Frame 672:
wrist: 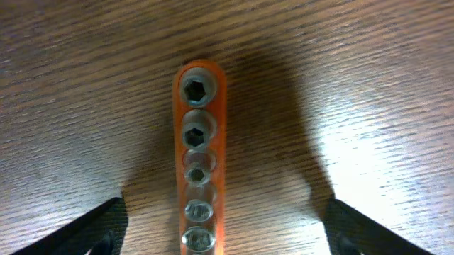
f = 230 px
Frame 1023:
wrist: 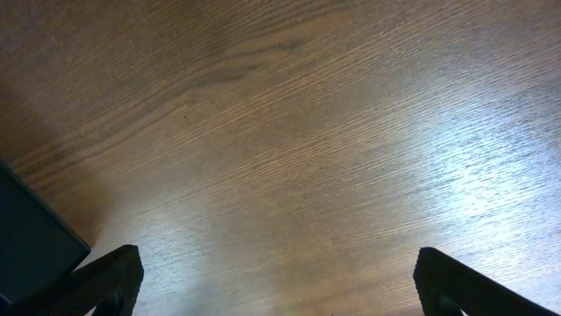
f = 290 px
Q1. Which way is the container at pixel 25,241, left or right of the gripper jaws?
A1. left

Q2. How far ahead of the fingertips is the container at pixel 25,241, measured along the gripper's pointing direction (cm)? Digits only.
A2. 14.2

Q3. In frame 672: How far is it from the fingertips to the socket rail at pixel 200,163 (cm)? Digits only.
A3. 3.7

